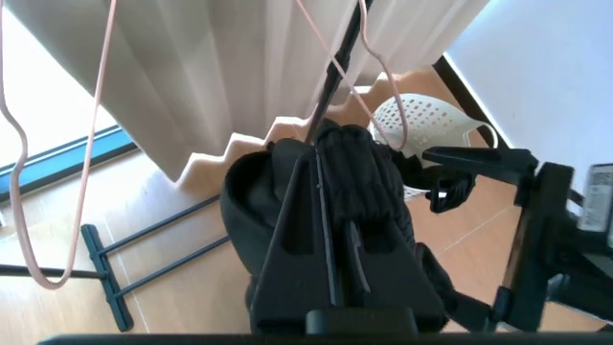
- camera to the spot at pixel (427,230) distance pls
(in meters) Number only.
= 1.31
- Work out how far the spot at pixel (420,219) is from the spot at pixel (427,230). (in meters) Number only.
= 0.05
- Give me the range from the camera to the spot at pixel (66,207). (in meters) Number only.
= 1.15
